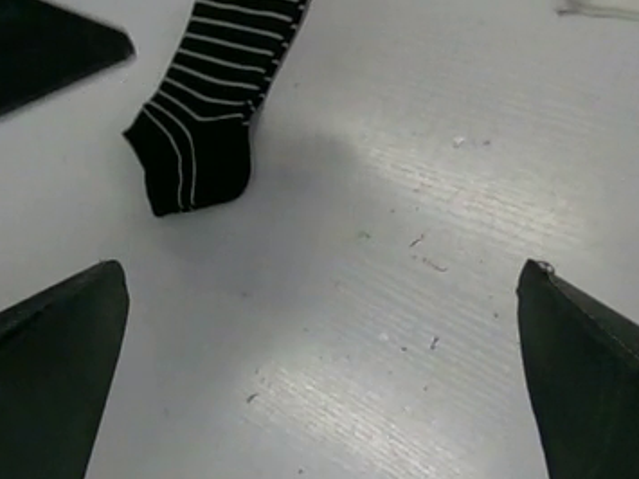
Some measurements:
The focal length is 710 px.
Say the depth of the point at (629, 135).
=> 32.0cm
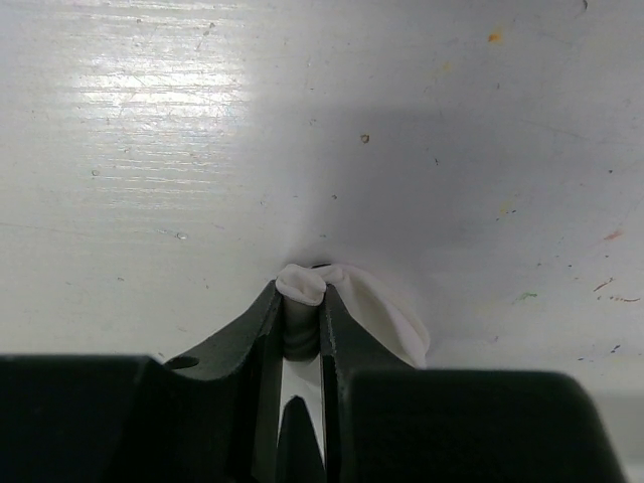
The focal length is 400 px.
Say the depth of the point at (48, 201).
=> 13.5cm
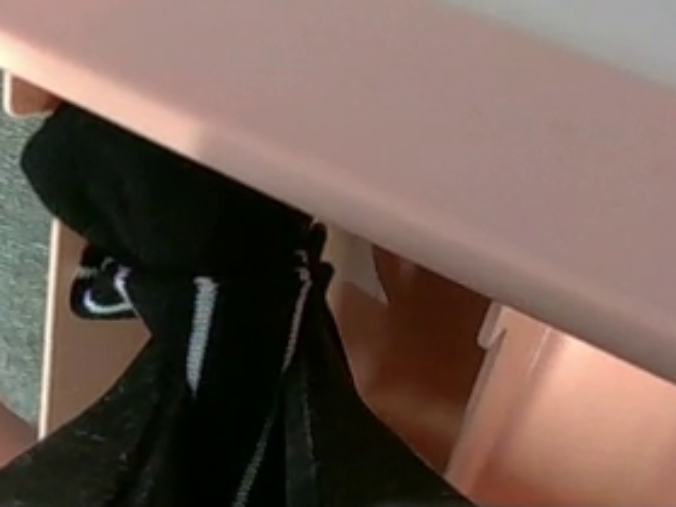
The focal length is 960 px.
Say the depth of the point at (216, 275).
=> 11.8cm
